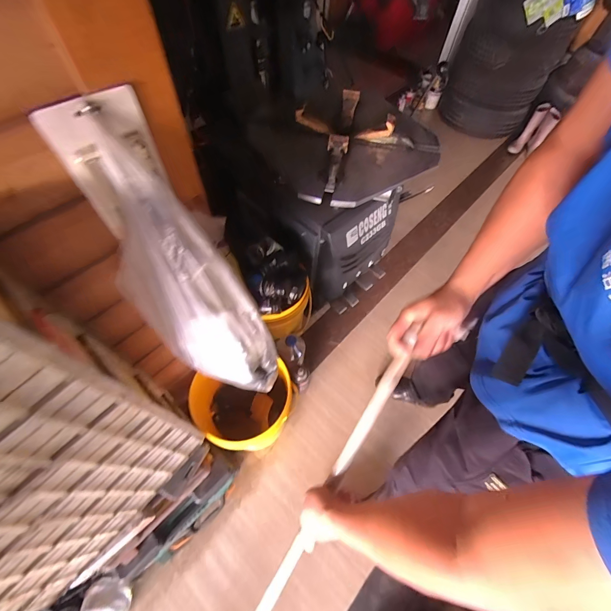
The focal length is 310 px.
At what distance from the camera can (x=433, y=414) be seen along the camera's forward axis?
3.926ft

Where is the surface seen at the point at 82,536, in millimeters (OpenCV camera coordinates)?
(-442, 459, 609)

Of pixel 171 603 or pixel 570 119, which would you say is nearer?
pixel 570 119

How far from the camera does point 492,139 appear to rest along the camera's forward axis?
7.566ft

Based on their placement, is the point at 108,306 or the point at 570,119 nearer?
the point at 570,119

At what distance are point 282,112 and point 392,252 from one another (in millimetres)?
886

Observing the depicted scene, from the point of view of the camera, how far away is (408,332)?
1.427 ft

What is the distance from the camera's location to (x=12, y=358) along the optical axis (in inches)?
11.05

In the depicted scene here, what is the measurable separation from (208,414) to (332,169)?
90.4cm

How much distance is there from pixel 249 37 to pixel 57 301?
3.914ft

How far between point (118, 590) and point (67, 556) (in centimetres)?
50.9

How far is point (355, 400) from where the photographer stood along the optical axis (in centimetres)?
129.5

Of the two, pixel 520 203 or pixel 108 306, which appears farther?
pixel 108 306

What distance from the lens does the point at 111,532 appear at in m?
0.715

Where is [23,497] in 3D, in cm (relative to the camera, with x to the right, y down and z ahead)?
(-37.4, 25.4, 40.6)

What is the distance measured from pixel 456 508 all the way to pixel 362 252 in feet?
3.311

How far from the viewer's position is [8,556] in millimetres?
460

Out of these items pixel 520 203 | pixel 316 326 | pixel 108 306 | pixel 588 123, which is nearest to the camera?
pixel 588 123

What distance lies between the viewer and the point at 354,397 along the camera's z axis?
1.302 m

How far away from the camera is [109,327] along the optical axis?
22.72 inches

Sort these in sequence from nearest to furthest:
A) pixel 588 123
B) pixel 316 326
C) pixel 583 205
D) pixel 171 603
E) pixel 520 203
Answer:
pixel 583 205 → pixel 588 123 → pixel 520 203 → pixel 171 603 → pixel 316 326

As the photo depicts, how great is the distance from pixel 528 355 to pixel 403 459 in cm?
45.9

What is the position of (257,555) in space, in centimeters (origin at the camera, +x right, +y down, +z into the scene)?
(-15.8, 81.8, 100.5)
